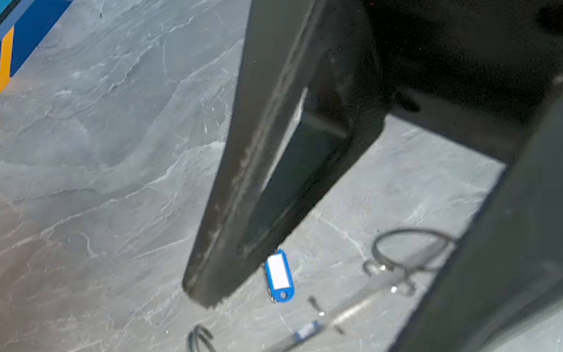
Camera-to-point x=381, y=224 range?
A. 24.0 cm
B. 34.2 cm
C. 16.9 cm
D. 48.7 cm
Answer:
D
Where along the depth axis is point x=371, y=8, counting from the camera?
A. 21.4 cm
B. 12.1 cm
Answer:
B
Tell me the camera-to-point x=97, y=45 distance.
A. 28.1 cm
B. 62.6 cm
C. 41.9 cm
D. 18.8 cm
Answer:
B
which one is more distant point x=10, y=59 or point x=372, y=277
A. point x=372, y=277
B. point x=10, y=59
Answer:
B
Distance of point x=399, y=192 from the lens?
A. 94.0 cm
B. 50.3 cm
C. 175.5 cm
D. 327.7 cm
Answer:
B
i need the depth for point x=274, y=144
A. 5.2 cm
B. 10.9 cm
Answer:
B
